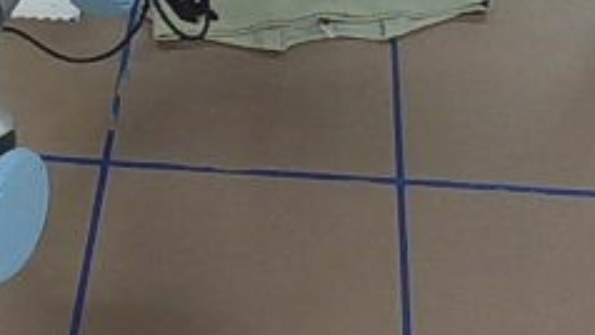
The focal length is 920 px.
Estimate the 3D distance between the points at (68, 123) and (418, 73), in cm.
51.2
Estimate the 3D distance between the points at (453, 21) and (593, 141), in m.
0.280
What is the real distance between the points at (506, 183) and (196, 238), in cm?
42.2
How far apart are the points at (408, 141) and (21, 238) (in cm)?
66.1
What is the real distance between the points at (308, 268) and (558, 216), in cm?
34.2
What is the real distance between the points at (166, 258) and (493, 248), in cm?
41.8
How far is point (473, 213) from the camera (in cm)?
120.9
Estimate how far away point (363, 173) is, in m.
1.245
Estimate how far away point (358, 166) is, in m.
1.253
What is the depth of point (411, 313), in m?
1.123
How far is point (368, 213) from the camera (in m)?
1.207
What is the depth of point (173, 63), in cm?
135.5
